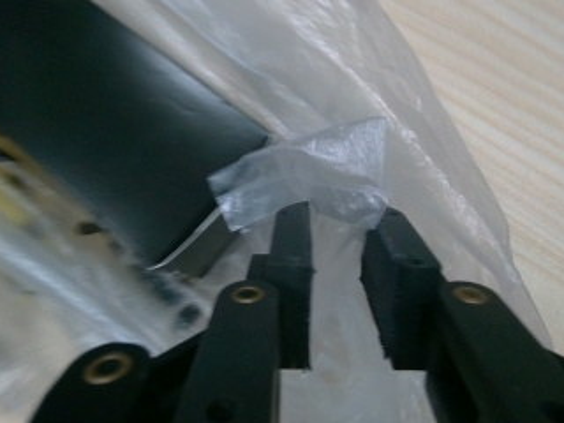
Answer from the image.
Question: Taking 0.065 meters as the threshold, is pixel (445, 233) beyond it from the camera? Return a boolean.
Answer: true

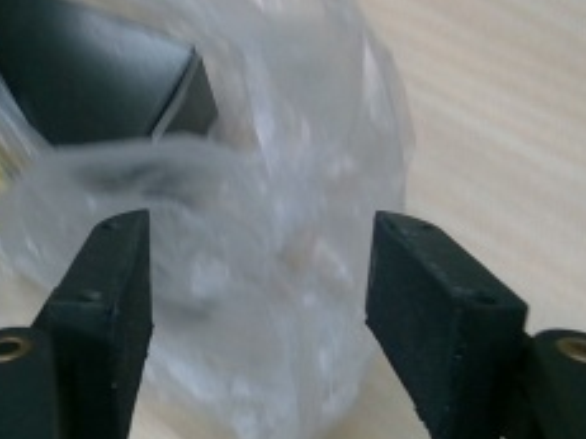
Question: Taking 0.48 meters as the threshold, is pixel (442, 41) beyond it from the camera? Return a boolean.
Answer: false

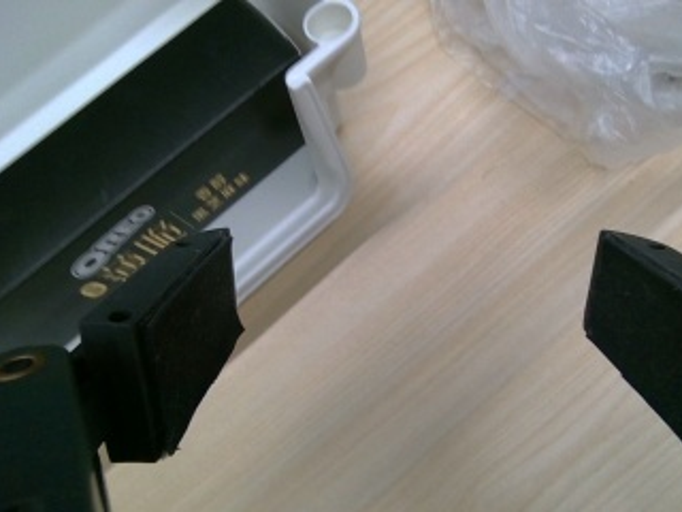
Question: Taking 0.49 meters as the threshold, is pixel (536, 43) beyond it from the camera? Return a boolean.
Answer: false

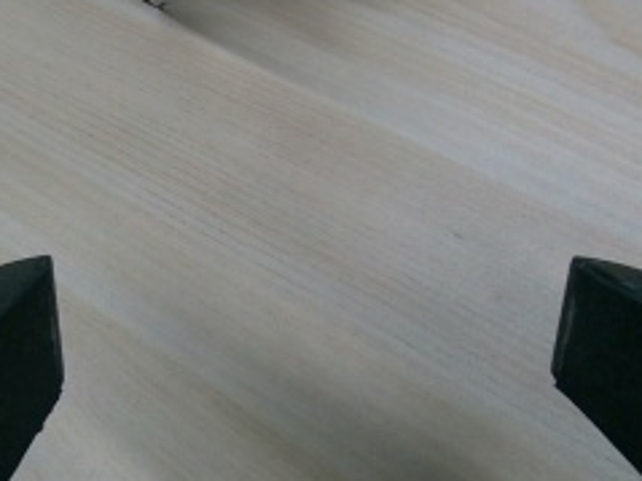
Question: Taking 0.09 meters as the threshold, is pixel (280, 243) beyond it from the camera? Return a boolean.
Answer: true

